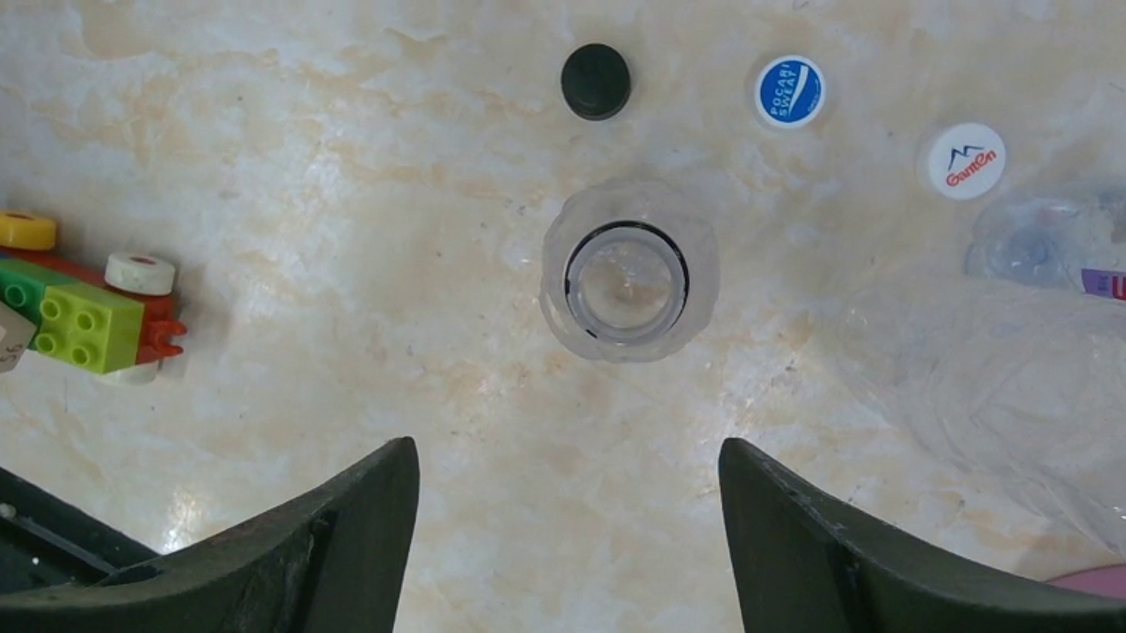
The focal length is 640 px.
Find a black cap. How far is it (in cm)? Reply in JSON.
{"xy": [592, 77], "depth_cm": 27.1}
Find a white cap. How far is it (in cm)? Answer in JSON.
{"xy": [962, 161], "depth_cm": 26.4}
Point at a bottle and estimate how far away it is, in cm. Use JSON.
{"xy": [1045, 385], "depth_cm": 14.5}
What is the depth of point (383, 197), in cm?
30.1
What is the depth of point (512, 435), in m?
0.320
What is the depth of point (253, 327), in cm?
32.0
